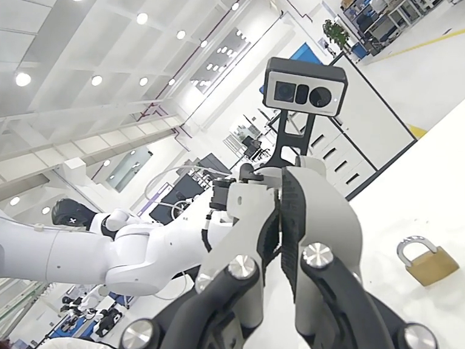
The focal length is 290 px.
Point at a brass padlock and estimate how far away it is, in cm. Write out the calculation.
Position in the image: (434, 265)
Endpoints: (410, 274), (437, 247)
Size in pixels = √((437 - 410)² + (274 - 247)²) = 38 px
Physical size ≈ 4.1 cm
Depth = focal length × physical size / size in pixels = 290 × 4.1 / 38 = 31.3 cm
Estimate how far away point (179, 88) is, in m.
6.21
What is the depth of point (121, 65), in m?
5.00
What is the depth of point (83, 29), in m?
3.83
